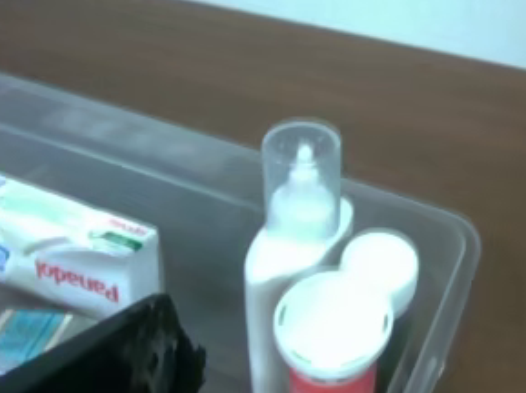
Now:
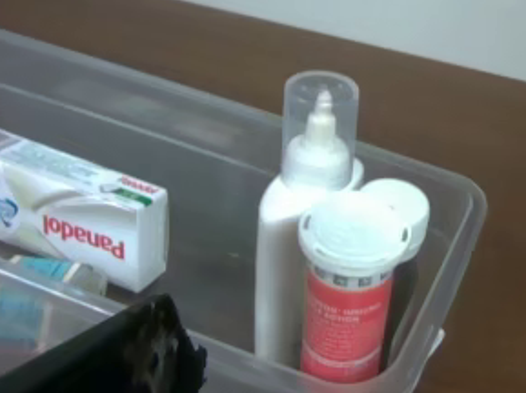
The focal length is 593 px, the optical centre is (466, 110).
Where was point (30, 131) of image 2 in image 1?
[16, 170]
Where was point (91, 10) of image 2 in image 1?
[83, 13]
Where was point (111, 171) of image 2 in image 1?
[101, 211]
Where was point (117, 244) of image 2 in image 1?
[110, 288]
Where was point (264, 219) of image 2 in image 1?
[249, 279]
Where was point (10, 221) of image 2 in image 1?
[2, 265]
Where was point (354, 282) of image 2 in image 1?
[332, 380]
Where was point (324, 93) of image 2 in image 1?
[304, 149]
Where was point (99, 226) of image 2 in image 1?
[90, 271]
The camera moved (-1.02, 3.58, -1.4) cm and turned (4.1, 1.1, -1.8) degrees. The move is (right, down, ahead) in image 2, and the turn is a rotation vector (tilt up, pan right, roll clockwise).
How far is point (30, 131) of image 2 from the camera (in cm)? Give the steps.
Match in image 1: (16, 170)
Lens distortion: too large to triangulate
Depth ≈ 32.4 cm
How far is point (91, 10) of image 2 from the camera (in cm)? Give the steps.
Match in image 1: (83, 13)
Lens distortion: small
With the camera's turn undone = (83, 13) rotated by (-4.1, -1.1, 1.8) degrees = (73, 43)
Parallax in y = 43 − 10 = 33 px
Pixels from centre = 43 − 110 = -67 px
Depth = (focal length × move down − pixels from centre × move ahead) / parallax = (593 × 3.58 − (-67) × (-1.4)) / 33 = (2122.94 − 93.8) / 33 = 2029.14 / 33 = 61.5 cm
